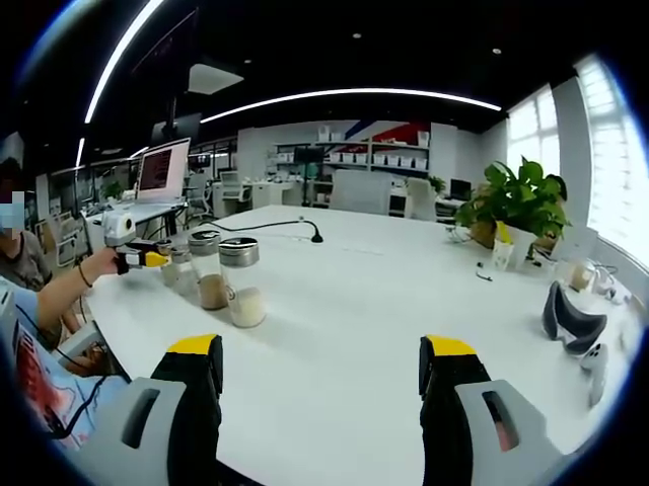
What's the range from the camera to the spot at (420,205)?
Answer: 193 cm.
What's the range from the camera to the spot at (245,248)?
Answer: 26 cm.
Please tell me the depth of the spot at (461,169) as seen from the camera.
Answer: 406 cm.
